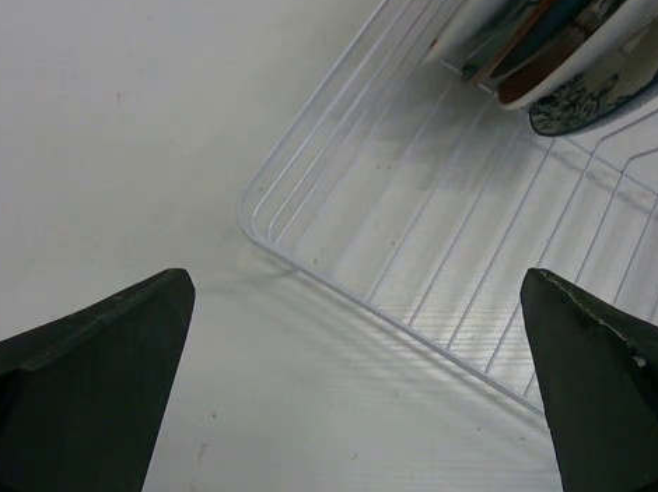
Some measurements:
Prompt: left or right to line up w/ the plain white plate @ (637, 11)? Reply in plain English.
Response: Relative to my fingers, the plain white plate @ (637, 11) is on my right.

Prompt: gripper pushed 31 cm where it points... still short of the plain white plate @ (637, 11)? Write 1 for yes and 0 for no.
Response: 0

